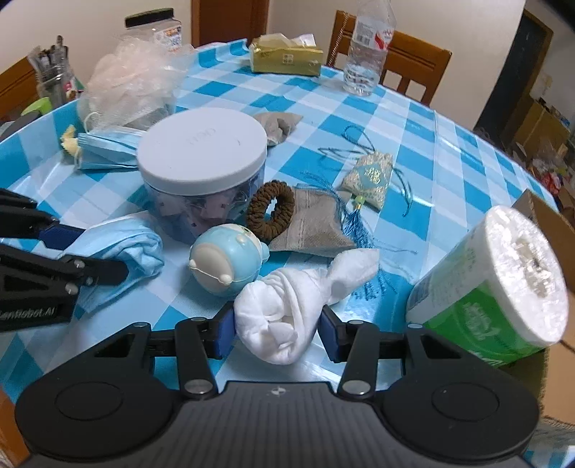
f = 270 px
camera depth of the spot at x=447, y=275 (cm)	14.6
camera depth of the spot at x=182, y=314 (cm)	17.3
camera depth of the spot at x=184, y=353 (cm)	7.8
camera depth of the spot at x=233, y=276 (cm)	15.4
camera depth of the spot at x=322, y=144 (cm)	30.2
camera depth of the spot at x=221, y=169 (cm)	15.8
